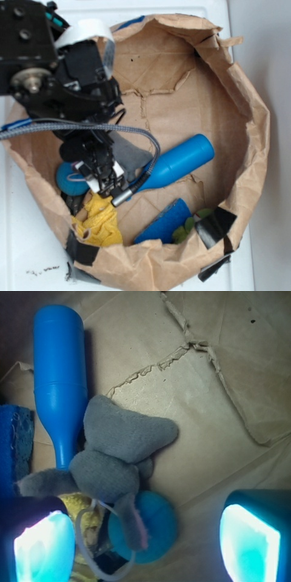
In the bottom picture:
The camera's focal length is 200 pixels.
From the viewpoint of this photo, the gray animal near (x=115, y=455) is 107 millimetres away.
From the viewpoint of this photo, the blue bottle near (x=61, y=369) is 118 millimetres away.
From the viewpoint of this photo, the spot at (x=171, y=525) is 110 millimetres away.
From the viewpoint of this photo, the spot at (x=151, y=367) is 137 millimetres away.
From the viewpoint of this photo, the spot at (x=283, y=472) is 120 millimetres away.
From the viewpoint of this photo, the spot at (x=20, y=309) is 136 millimetres away.
